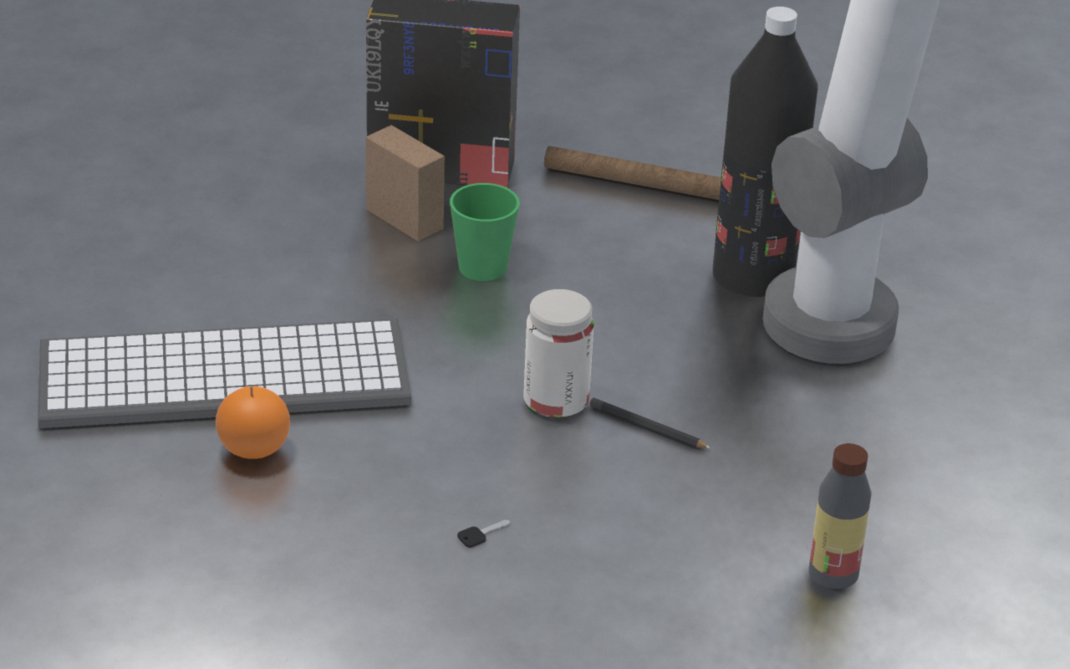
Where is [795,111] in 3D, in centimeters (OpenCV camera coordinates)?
(25.9, -22.2, 238.4)

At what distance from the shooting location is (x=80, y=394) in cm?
231.1

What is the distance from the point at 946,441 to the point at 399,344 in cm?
54.8

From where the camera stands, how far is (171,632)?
6.802 feet

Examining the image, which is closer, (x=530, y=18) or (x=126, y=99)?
(x=126, y=99)

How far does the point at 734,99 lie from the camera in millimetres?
2402

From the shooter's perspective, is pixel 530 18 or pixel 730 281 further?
pixel 530 18

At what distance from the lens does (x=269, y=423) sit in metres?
2.232

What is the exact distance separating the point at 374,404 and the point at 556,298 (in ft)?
0.682

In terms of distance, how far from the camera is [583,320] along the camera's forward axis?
2.273 metres

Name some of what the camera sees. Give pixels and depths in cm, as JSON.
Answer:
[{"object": "box", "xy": [405, 182], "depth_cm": 254.5}]

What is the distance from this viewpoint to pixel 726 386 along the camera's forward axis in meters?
2.385

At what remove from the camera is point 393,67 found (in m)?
2.589

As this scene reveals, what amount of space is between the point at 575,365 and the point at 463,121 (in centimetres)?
43.2

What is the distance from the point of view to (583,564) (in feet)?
7.100

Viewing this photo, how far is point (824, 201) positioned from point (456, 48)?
1.561ft

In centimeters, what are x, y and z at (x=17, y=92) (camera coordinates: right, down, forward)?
(-60.4, -28.2, 279.3)

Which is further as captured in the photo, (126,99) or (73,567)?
(126,99)
